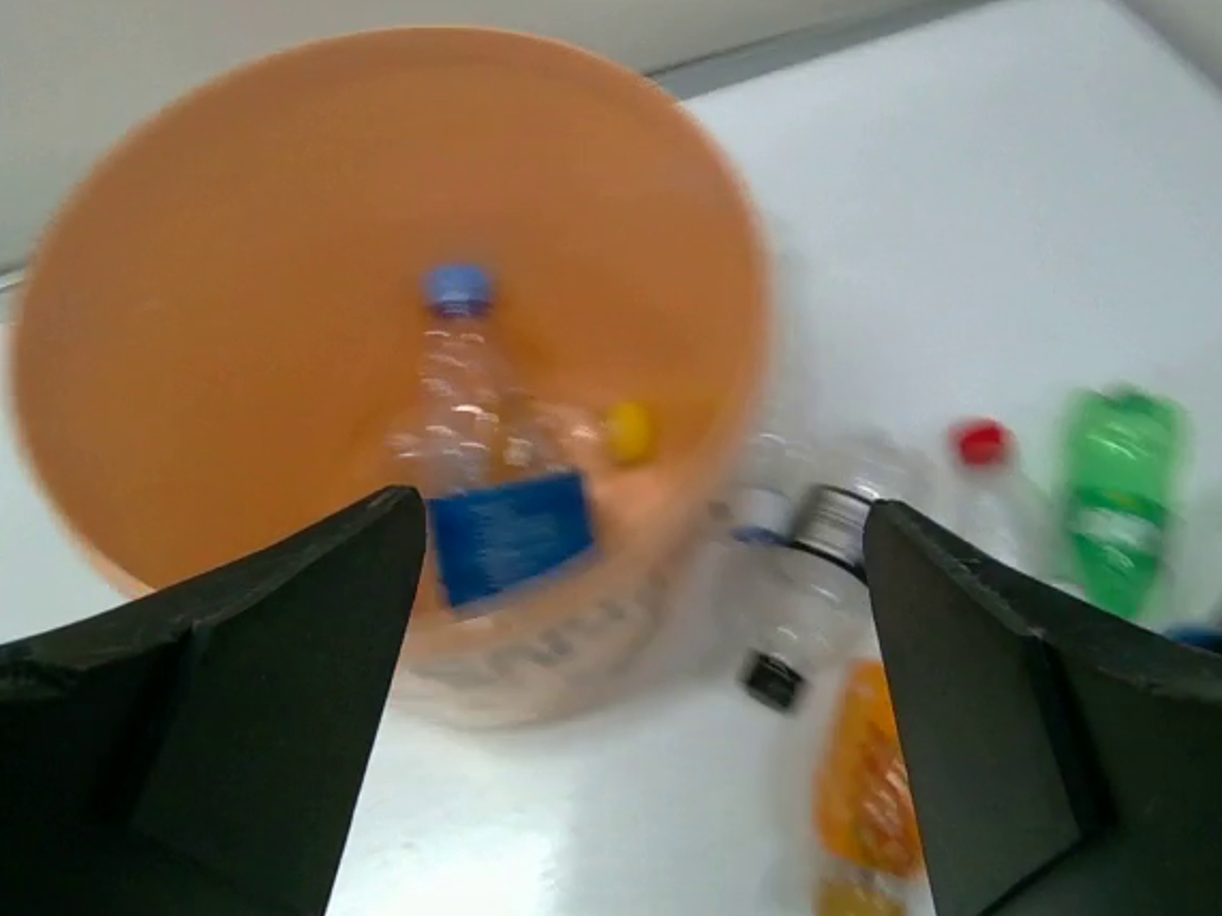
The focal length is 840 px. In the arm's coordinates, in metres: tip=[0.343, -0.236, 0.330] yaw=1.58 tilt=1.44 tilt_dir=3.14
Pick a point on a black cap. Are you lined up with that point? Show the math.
Black cap: at (767, 675)
Where the gripper would land if it went straight down: (628, 786)
Error right in the image ≈ 0.065 m
Error up in the image ≈ 0.045 m
Image right, in the arm's axes = (cos(yaw), sin(yaw)) = (cos(1.58), sin(1.58)) = (-0.009, 1.000)
Image up, in the arm's axes = (-sin(yaw), cos(yaw)) = (-1.000, -0.009)
Move = error right · image right + error up · image up = 0.065 · (-0.009, 1.000) + 0.045 · (-1.000, -0.009) = (-0.046, 0.065) m
New position = tip + move = (0.343, -0.236) + (-0.046, 0.065) = (0.297, -0.171) m
Length of the move = √((-0.046)² + 0.065²) = 0.080 m
Lined up (within 0.02 m)? 0.080 ≥ 0.02, so no
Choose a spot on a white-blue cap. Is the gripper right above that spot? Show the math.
White-blue cap: at (456, 289)
Where the gripper would land if it went straight down: (628, 786)
Error right in the image ≈ -0.090 m
Error up in the image ≈ 0.202 m
Image right, in the arm's axes = (cos(yaw), sin(yaw)) = (cos(1.58), sin(1.58)) = (-0.009, 1.000)
Image up, in the arm's axes = (-sin(yaw), cos(yaw)) = (-1.000, -0.009)
Move = error right · image right + error up · image up = -0.090 · (-0.009, 1.000) + 0.202 · (-1.000, -0.009) = (-0.201, -0.092) m
New position = tip + move = (0.343, -0.236) + (-0.201, -0.092) = (0.142, -0.328) m
Length of the move = √((-0.201)² + (-0.092)²) = 0.221 m
Lined up (within 0.02 m)? 0.221 ≥ 0.02, so no
